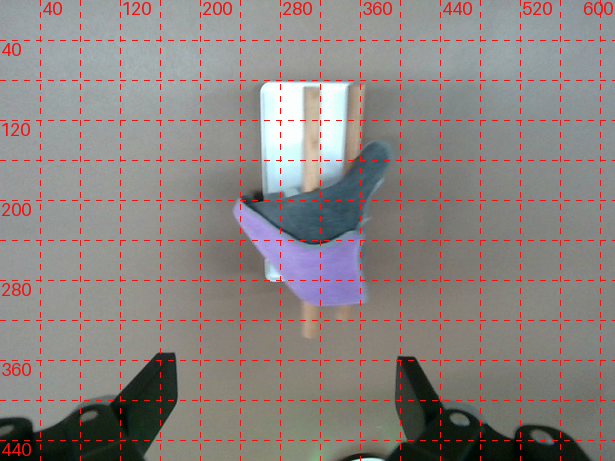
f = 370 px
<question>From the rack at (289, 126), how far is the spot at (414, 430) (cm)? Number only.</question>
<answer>34.9</answer>
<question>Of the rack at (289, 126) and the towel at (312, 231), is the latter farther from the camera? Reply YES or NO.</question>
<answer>NO</answer>
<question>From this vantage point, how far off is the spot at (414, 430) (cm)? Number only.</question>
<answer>12.2</answer>
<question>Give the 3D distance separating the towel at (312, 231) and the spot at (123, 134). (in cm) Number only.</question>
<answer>23.6</answer>
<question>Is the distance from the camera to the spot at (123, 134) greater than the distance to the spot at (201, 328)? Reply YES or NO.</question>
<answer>NO</answer>
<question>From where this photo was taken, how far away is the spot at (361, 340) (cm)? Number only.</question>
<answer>54.7</answer>
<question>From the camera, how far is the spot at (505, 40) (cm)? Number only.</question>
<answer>41.3</answer>
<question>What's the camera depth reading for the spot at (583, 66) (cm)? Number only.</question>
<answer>43.8</answer>
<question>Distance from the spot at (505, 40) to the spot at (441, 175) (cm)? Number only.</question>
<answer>16.2</answer>
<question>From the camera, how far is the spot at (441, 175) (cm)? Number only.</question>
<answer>46.5</answer>
